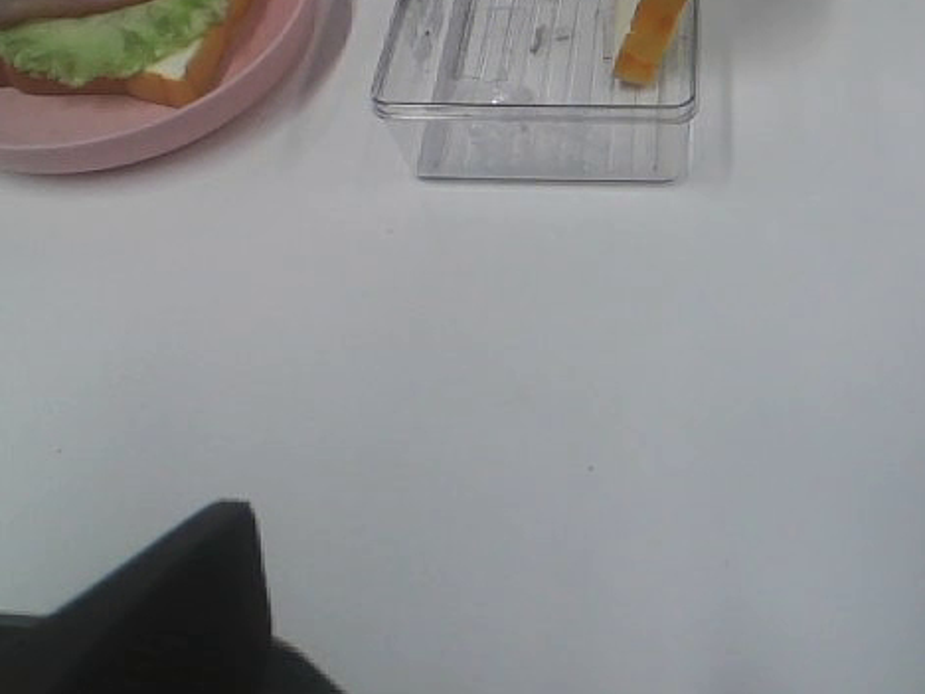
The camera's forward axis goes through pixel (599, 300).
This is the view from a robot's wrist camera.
[request] In the camera frame (x forward, y left, z up), what are the coordinates of the sandwich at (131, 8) if the origin is placed at the point where the gripper's fingertips meet? Use cm.
[reply] (33.3, 21.3, 16.3)
